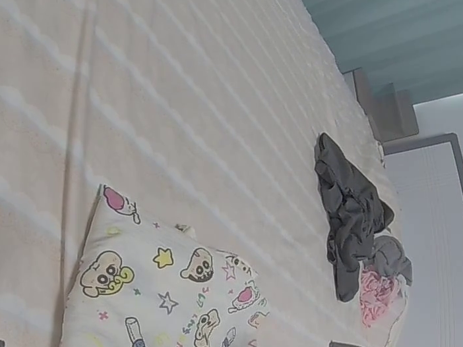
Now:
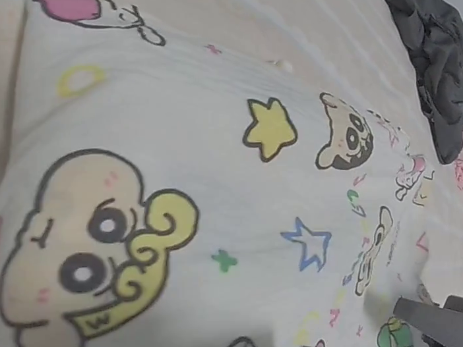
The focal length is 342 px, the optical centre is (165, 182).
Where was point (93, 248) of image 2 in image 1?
[108, 274]
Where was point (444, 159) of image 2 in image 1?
[341, 297]
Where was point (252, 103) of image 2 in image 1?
[159, 249]
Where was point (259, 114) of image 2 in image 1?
[161, 253]
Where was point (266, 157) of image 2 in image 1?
[159, 266]
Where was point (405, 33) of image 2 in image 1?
[326, 200]
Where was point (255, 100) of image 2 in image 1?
[161, 248]
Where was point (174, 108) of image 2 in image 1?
[136, 244]
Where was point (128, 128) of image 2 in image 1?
[123, 247]
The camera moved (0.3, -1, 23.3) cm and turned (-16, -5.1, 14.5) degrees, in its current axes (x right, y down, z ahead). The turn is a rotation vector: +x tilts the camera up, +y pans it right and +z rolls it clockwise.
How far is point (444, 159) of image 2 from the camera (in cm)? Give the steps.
In image 1: (341, 297)
Lens distortion: too large to triangulate
Depth ~ 57.6 cm
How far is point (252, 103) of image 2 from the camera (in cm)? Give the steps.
In image 1: (159, 249)
Lens distortion: small
Without the rotation = (159, 249) rotated by (16, 5.1, -14.5) degrees = (194, 149)
Parallax in x = 194 - 252 = -58 px
Pixels from centre = 194 - 165 = 29 px
Depth = (focal length * move right - pixels from centre * move ahead) / parallax = (342 * 0.3 - 29 * 23.3) / (-58) = (102.6 - 675.7) / (-58) = -573.1 / (-58) = 9.9 cm
